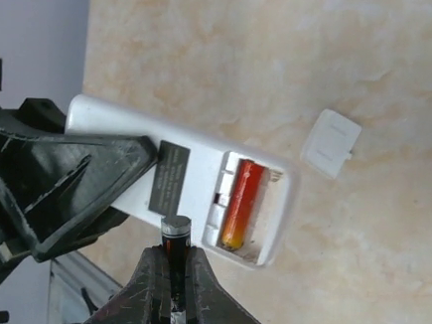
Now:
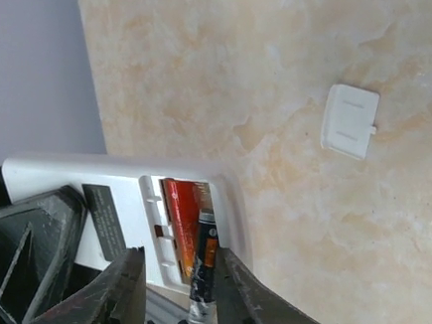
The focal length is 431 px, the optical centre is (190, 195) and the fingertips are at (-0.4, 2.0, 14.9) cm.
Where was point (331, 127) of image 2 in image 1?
[312, 145]
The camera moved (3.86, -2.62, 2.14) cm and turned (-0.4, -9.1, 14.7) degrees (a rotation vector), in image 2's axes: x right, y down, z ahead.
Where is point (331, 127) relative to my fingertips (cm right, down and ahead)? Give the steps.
Same point in image 1: (312, 145)
Lens distortion: small
Without the rotation = (312, 145) rotated by (0.4, 9.1, -14.7) degrees = (371, 99)
Disparity in x = 371 - 331 = 40 px
Pixels from centre = 371 - 190 = 181 px
Depth = (focal length · move right - pixels from centre · move ahead) / disparity = (431 · 3.86 - 181 · 2.14) / 40 = (1663.66 - 387.34) / 40 = 1276.32 / 40 = 31.9 cm
Right of the camera = (x - centre x) · depth / focal length = (331 - 190) · 31.9 / 431 = 10.4 cm
Down from the camera = (y - centre y) · depth / focal length = (127 - 195) · 31.9 / 431 = -5.0 cm
Offset = (right, down, depth) - fingertips = (10.4, -5.0, 31.9) - (-0.4, 2.0, 14.9) = (10.8, -7.0, 17.0) cm
Would closing now pinch that exact spot? no
